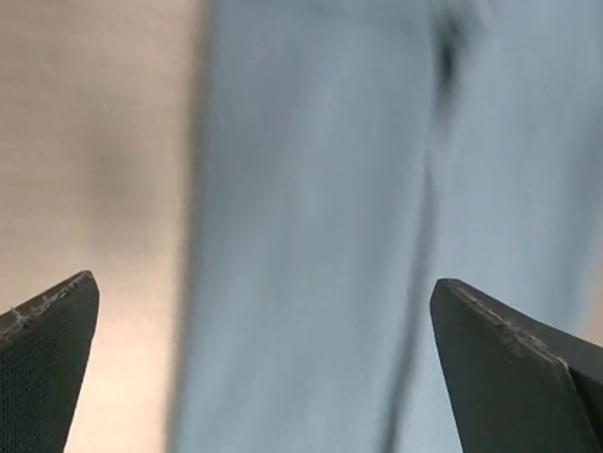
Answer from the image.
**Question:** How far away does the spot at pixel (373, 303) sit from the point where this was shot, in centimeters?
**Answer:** 26.5 cm.

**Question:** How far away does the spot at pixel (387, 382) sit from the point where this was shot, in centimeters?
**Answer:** 27.7 cm.

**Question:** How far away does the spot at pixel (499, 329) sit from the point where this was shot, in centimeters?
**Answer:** 10.9 cm.

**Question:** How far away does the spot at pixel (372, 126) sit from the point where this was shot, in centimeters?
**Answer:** 24.7 cm.

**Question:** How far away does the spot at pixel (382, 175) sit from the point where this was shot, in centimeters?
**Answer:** 25.3 cm.

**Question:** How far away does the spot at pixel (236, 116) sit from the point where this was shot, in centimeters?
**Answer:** 22.1 cm.

